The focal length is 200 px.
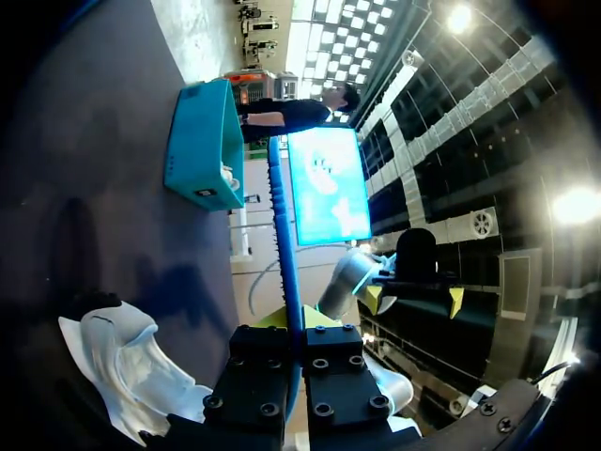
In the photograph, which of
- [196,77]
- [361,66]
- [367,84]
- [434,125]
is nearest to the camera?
[196,77]

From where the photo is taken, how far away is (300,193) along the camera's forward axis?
158.3 cm

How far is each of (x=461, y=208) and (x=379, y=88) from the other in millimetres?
4937

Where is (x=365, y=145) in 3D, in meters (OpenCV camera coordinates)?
(2.645, -3.357, 7.050)

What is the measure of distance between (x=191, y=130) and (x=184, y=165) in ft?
0.31

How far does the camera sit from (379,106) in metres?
5.52

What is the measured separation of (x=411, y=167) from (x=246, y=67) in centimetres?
575.8

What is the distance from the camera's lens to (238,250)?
6.147 feet

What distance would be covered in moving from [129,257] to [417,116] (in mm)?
6322

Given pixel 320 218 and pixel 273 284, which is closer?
pixel 320 218

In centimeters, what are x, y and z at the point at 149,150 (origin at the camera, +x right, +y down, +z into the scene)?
(-29.5, -15.7, 28.8)

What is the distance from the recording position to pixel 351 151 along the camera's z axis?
1.62 metres

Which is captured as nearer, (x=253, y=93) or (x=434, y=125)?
(x=253, y=93)

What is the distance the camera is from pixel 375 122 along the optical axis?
6.08 meters

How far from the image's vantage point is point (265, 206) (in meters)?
2.48

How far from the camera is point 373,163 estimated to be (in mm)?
6781

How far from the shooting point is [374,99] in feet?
19.13
